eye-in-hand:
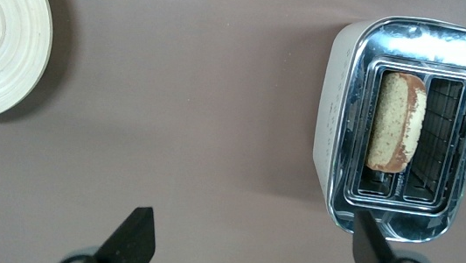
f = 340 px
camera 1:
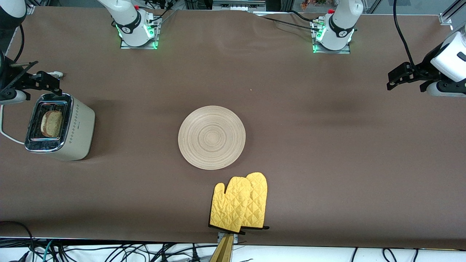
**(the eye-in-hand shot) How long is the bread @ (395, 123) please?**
Maybe 100 millimetres.

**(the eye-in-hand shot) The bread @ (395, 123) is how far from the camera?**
It's 336 millimetres away.

